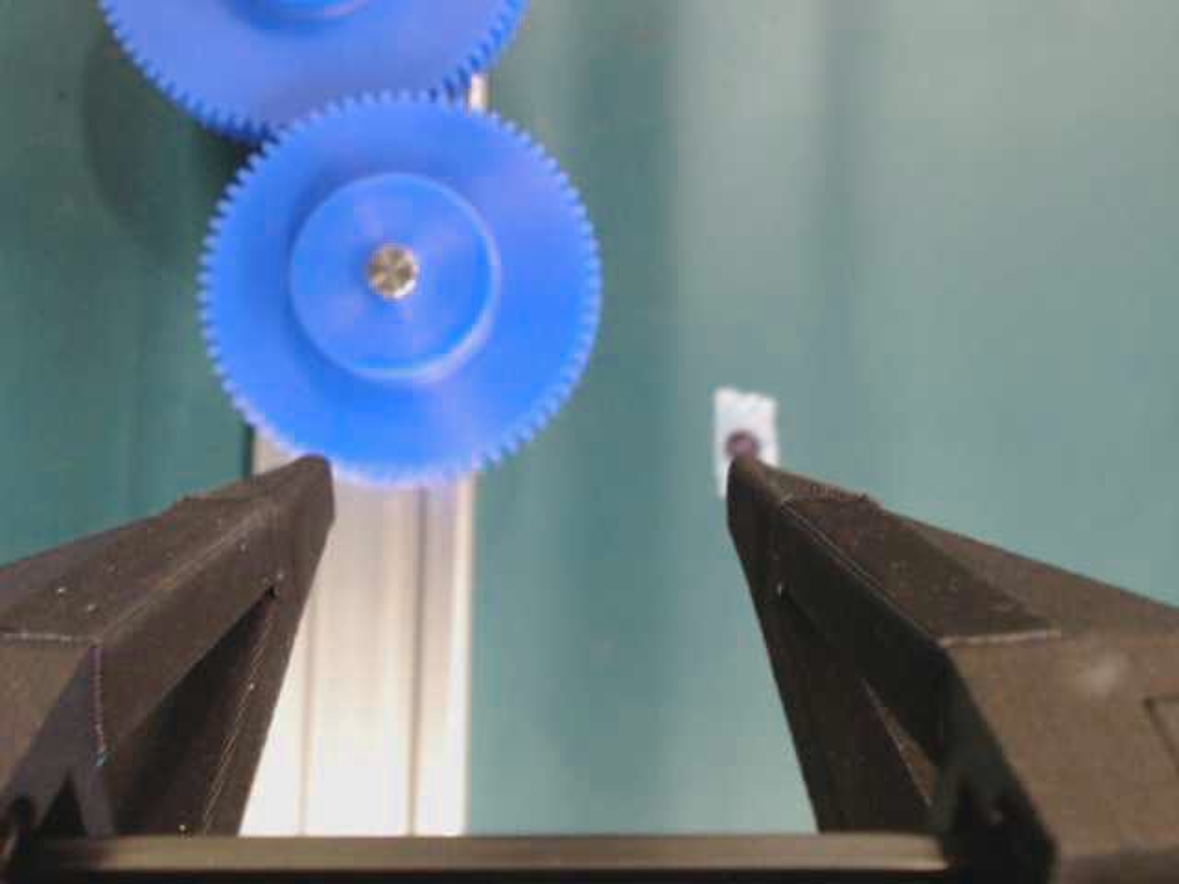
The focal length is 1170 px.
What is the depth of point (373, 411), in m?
0.278
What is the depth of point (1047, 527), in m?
0.355
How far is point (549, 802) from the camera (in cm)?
33.4
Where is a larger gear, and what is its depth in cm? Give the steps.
Pixel: (402, 271)
Opposite edges: (211, 237), (592, 343)
Span in the image = sqrt((592 - 211)**2 + (343 - 237)**2) = 395 px
Physical span ~ 9.8 cm
Distance from the camera = focal length * physical span / span in the image = 1170 * 9.8 / 395 = 29.0 cm
